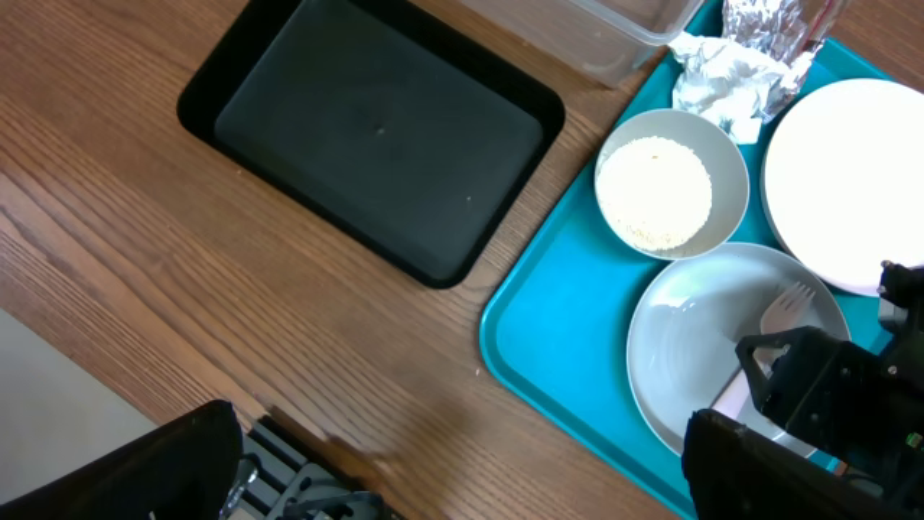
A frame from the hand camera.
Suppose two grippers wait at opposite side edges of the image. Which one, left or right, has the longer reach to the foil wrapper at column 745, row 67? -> left
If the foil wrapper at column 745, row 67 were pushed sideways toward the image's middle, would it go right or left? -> left
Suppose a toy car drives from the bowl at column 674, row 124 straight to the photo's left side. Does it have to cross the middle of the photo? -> yes
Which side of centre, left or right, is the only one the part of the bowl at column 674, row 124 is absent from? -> left
